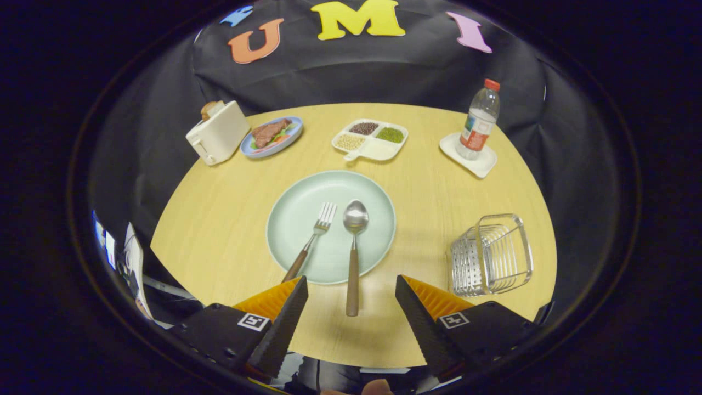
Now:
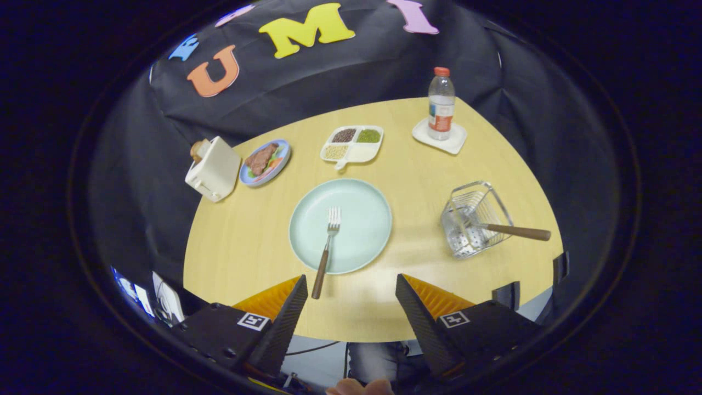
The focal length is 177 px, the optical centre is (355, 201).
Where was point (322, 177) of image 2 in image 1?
[327, 165]
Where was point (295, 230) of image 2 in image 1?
[277, 218]
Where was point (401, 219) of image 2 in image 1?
[403, 234]
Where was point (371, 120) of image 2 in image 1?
[397, 120]
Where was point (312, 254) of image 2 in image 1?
[287, 249]
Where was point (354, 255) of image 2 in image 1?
[337, 264]
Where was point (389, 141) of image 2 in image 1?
[412, 145]
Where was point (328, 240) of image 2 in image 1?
[312, 238]
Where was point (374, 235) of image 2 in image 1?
[367, 245]
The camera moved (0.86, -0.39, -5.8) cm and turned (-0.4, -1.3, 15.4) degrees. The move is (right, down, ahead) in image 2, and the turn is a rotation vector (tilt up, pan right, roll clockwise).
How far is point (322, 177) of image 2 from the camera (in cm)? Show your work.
In image 1: (327, 165)
Lens distortion: small
Corrected for the turn = (327, 165) rotated by (0.4, 1.3, -15.4) degrees = (322, 172)
Disparity in y = 172 - 177 = -5 px, too small to triangulate
Estimated depth ≈ 42.8 cm
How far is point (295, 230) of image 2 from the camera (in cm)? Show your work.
In image 1: (277, 218)
Lens distortion: small
Corrected for the turn = (277, 218) rotated by (0.4, 1.3, -15.4) degrees = (289, 236)
Disparity in x = 289 - 295 = -6 px, too small to triangulate
Estimated depth ≈ 34.0 cm
